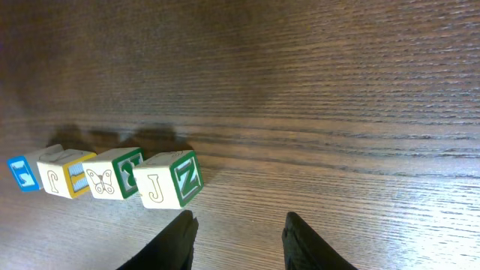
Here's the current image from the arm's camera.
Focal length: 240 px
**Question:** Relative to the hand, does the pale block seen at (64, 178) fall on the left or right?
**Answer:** Left, no doubt.

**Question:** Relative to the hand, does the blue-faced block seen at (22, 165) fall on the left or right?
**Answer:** Left, no doubt.

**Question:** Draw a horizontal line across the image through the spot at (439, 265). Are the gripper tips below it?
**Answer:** No.

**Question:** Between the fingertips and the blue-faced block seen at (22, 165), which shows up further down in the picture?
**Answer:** The fingertips are further down in the picture.

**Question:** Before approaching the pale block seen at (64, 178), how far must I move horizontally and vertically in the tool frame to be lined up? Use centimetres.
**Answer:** In gripper coordinates, pointing the fingers straight at the pale block seen at (64, 178) calls for a shift of 13.3 centimeters left and 3.6 centimeters down.

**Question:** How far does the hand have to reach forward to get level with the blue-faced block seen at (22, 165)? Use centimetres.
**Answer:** 9.8 centimeters forward.

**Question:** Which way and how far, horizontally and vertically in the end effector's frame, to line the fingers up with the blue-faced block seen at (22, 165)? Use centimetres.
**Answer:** The gripper should go 17.9 centimeters left and 3.5 centimeters down.

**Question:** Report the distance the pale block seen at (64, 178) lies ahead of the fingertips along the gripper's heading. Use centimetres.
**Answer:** I'd say 8.0 centimeters.

